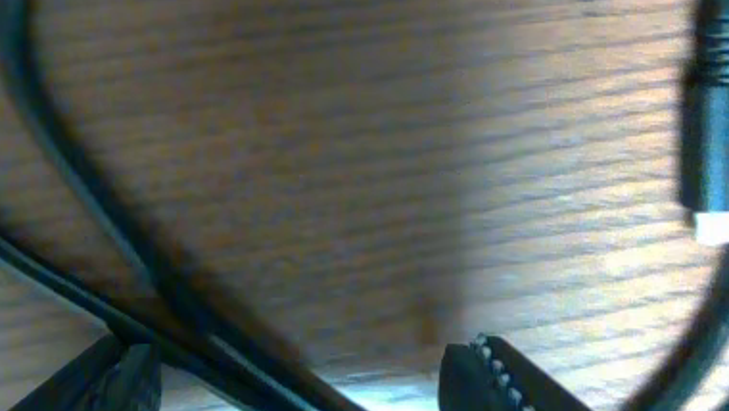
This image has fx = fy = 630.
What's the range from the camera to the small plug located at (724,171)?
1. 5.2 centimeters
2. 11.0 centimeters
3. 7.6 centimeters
2.
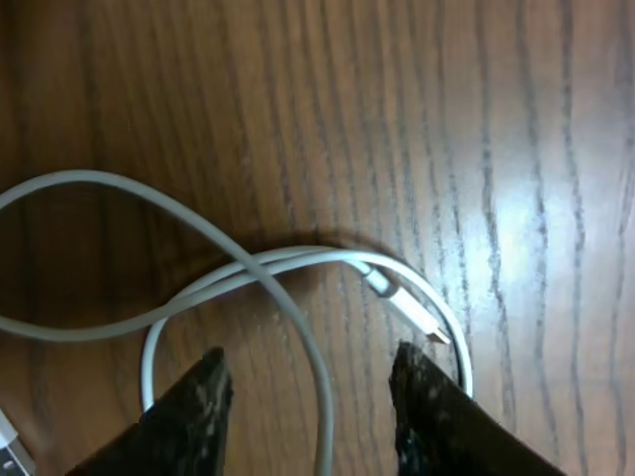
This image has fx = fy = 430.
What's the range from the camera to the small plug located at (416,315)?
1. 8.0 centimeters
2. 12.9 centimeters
2.
